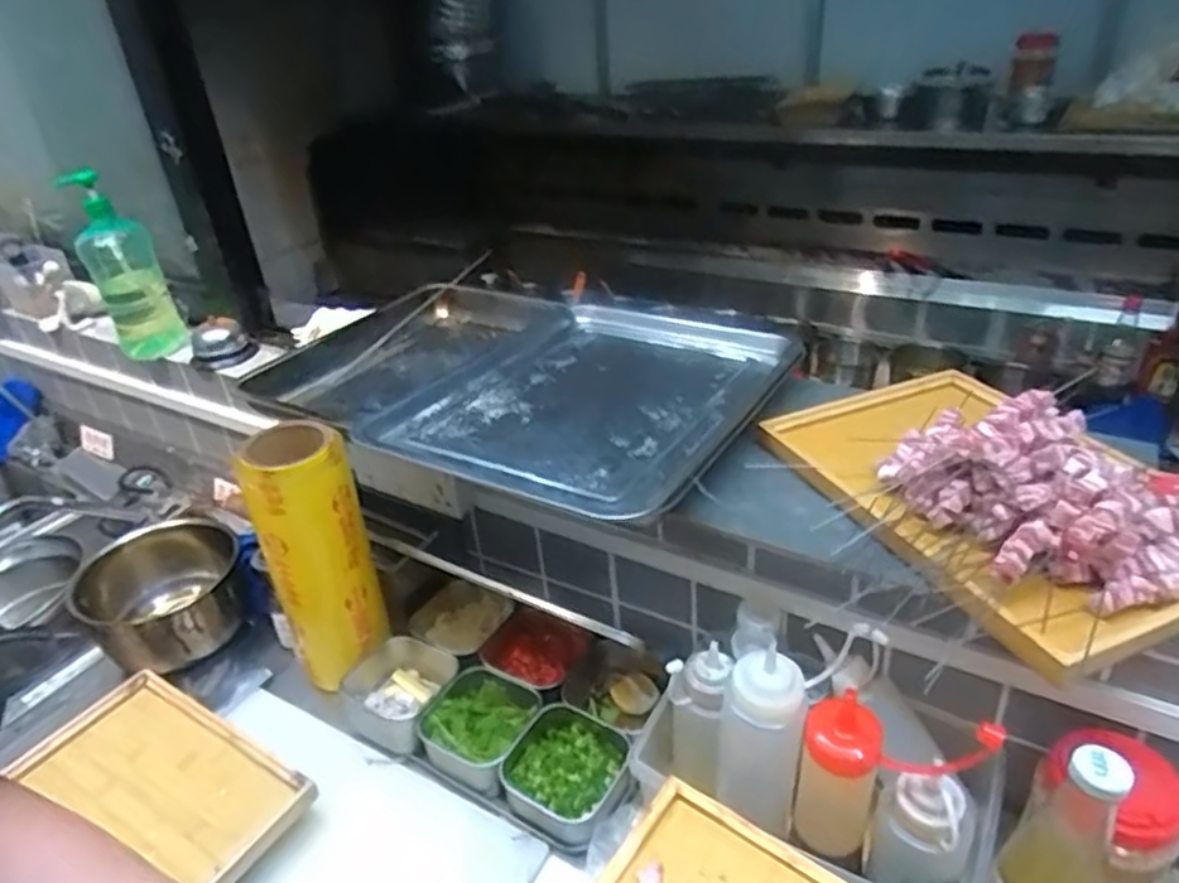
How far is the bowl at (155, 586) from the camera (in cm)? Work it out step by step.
Edges: (66, 596), (244, 595)
Actual span ≈ 21.8 cm
Span in the image = √((244 - 66)² + (596 - 595)²) = 178 px
Focal length ≈ 780 px
Distance = focal length × actual span / span in the image = 780 × 21.8 / 178 = 95.5 cm
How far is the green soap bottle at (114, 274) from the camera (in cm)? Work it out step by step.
Edges: (78, 168), (167, 357)
Actual span ≈ 30.7 cm
Span in the image = √((167 - 78)² + (357 - 168)²) = 209 px
Distance = focal length × actual span / span in the image = 780 × 30.7 / 209 = 114.6 cm
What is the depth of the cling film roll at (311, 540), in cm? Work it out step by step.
Edges: (273, 425), (338, 689)
Actual span ≈ 29.3 cm
Span in the image = √((338 - 273)² + (689 - 425)²) = 272 px
Distance = focal length × actual span / span in the image = 780 × 29.3 / 272 = 84.0 cm
